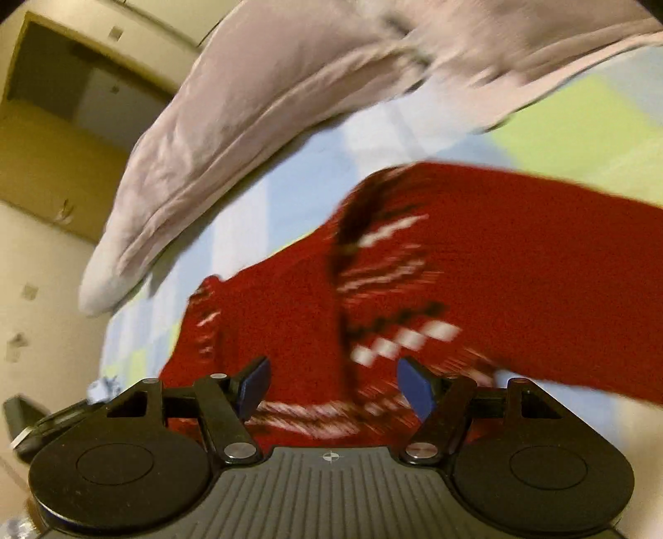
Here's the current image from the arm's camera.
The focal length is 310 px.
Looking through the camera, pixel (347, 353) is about 251 millimetres away.
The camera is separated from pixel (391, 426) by 201 millimetres.
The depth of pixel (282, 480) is 50 millimetres.
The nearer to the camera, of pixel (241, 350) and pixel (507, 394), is pixel (507, 394).
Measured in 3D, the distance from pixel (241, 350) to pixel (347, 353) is 146 millimetres.
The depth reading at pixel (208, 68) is 396 millimetres.
